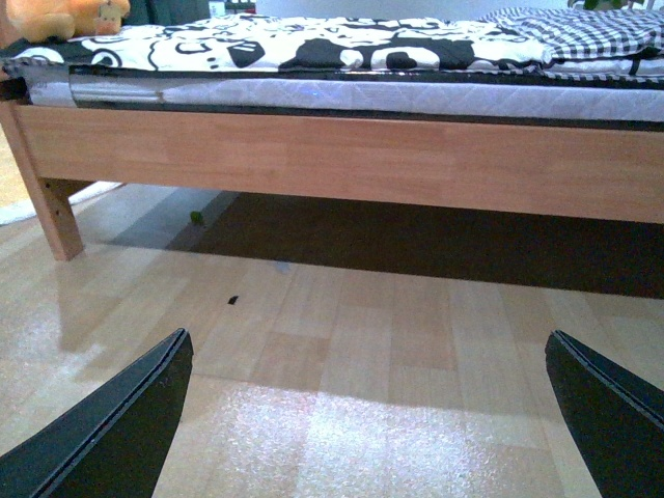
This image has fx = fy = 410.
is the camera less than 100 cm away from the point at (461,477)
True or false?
True
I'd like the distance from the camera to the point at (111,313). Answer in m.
0.948
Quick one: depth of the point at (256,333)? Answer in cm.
90.2
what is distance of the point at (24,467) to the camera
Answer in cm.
6.0
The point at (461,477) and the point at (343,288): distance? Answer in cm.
51.3
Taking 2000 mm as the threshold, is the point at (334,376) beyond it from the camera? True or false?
False
